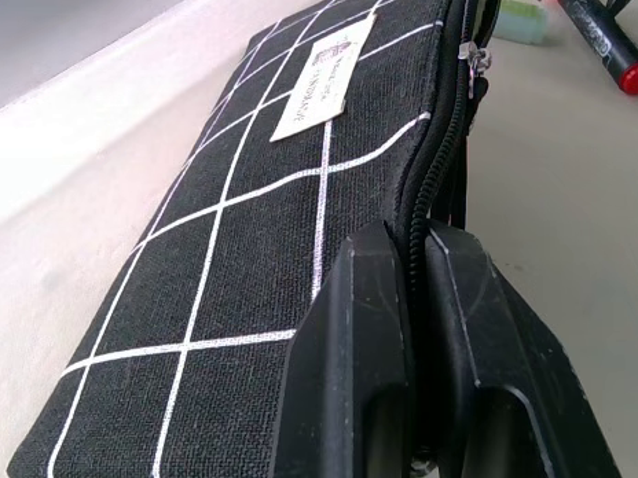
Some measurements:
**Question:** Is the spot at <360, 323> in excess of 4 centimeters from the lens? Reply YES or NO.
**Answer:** YES

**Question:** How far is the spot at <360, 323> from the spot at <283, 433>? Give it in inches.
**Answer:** 0.6 inches

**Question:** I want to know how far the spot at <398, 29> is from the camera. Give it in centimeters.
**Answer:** 15.5 centimeters

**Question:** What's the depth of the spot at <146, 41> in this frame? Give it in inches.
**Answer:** 11.6 inches

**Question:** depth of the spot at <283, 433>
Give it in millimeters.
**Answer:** 62 millimeters

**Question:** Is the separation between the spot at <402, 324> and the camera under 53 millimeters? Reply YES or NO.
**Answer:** NO

